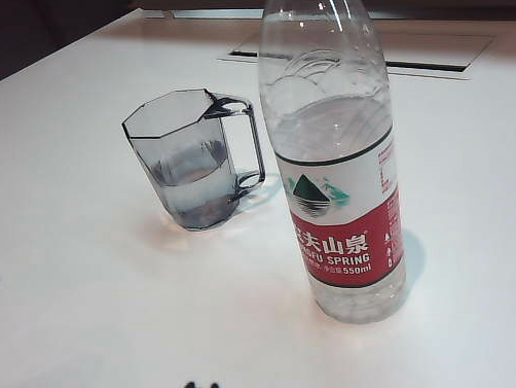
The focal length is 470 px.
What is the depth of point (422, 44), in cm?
59.5
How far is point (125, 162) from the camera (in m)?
0.571
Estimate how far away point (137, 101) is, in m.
0.712
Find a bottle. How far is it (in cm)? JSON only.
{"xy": [323, 81], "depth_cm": 20.5}
